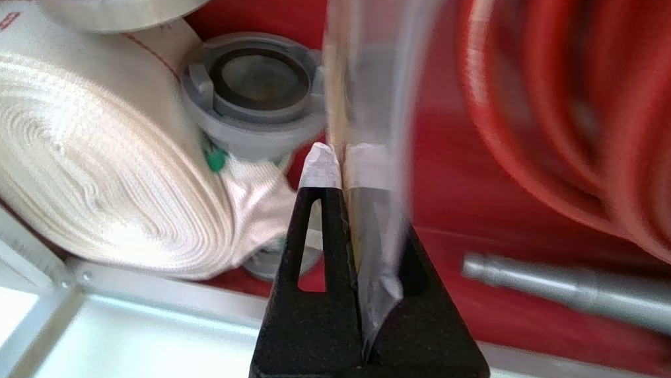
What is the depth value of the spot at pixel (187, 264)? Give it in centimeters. 40.3
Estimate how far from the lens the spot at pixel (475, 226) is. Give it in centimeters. 48.9
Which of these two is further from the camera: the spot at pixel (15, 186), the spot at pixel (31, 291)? spot at pixel (31, 291)
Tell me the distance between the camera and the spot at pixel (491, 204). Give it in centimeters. 45.7
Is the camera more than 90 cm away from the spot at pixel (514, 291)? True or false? false
